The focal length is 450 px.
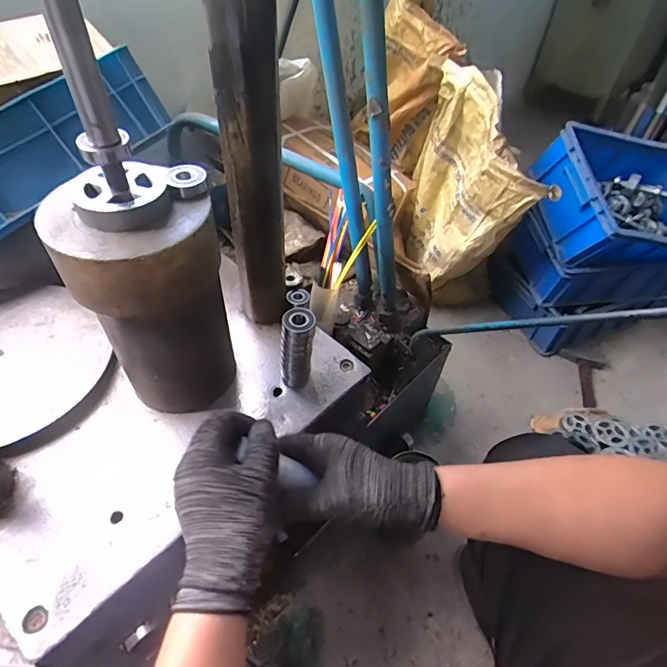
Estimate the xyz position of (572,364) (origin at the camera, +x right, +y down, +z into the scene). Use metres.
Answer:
(0.664, 0.085, 1.235)

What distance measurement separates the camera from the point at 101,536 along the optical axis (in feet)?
1.510

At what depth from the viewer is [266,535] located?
1.119ft

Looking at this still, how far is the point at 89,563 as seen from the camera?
44.3 cm

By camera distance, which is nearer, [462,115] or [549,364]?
[462,115]

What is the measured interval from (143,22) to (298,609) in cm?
112.7

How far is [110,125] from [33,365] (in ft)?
1.187

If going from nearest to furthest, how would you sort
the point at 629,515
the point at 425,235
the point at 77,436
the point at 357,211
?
the point at 629,515
the point at 77,436
the point at 357,211
the point at 425,235

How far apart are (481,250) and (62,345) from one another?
0.869 meters

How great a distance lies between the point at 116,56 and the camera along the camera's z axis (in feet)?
2.068

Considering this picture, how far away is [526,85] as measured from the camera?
2.287 m

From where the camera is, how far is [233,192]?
0.511 meters

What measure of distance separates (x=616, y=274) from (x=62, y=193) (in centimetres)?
117.6

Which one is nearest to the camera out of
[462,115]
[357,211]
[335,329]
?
[357,211]

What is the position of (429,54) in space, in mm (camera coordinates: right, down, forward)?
(207, -603, 967)

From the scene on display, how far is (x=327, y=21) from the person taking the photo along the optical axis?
51.8 cm

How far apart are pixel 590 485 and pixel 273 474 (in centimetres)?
27.0

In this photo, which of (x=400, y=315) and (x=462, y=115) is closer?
(x=400, y=315)

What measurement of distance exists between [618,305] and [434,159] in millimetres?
684

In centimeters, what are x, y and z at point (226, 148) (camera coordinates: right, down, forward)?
(-11.2, -19.5, 47.3)

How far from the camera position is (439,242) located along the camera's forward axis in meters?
1.113

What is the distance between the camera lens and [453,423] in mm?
1080

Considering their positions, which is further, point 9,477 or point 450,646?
point 450,646
